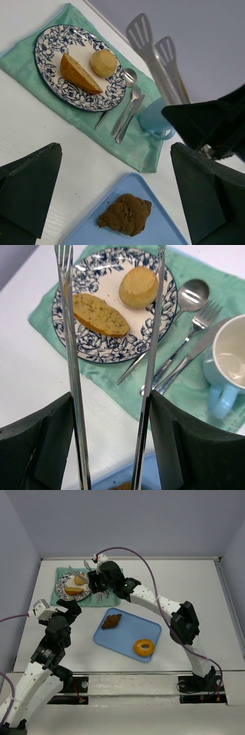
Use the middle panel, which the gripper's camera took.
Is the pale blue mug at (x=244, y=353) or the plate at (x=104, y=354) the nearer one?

The pale blue mug

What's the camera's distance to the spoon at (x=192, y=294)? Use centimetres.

About 32.1 cm

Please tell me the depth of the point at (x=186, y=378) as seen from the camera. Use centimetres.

About 31.0 cm

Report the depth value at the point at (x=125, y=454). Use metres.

About 0.303 m

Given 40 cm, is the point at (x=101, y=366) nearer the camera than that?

Yes

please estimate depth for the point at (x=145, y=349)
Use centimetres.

About 30.9 cm

